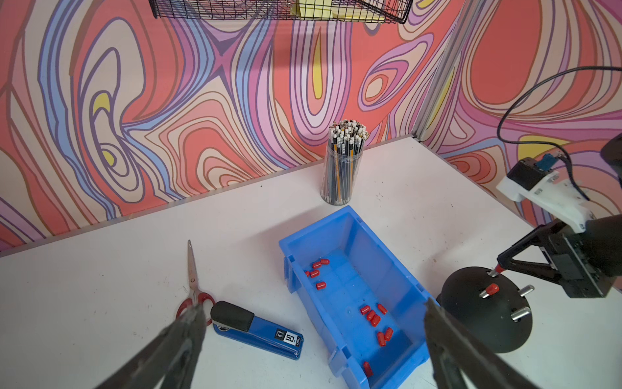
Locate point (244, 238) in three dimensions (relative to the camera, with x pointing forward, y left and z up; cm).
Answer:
(49.5, 14.9, -9.2)

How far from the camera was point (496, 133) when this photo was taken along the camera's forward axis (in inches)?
25.26

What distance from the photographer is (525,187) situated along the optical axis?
0.902 ft

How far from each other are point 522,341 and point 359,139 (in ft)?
1.26

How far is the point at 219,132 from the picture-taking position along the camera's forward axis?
1.701 ft

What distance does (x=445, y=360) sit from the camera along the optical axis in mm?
78

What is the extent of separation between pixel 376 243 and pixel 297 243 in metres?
0.14

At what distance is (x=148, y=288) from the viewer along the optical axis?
16.12 inches

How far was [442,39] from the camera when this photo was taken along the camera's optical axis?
65.4 cm

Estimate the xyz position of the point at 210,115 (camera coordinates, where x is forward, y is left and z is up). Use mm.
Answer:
(489, 223, 164)

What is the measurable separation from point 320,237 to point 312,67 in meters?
0.38

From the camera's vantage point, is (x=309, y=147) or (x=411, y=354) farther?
(x=309, y=147)

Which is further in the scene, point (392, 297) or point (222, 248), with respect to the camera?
point (222, 248)

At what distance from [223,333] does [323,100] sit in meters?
0.54

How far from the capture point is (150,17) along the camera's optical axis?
1.163 feet

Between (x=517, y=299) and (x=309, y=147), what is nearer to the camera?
(x=517, y=299)

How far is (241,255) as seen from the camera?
0.47 metres
